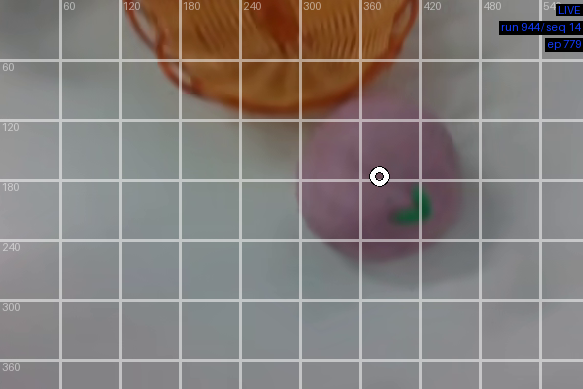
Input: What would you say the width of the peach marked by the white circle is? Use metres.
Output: 0.061 m
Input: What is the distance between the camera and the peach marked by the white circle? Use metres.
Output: 0.219 m
